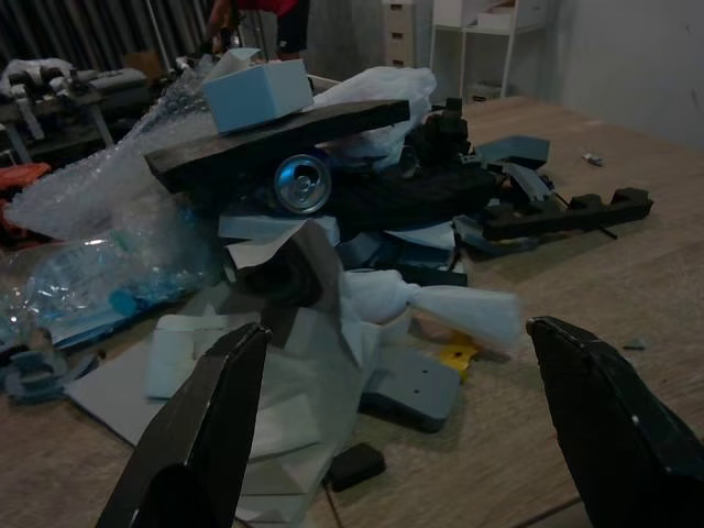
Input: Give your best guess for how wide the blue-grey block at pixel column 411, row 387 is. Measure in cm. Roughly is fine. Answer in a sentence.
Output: Width-wise, the blue-grey block at pixel column 411, row 387 comes in at 6 cm.
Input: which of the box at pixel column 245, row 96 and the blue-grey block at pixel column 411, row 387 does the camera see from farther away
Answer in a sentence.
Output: In this photo, of the box at pixel column 245, row 96 and the blue-grey block at pixel column 411, row 387, the more distant one is the box.
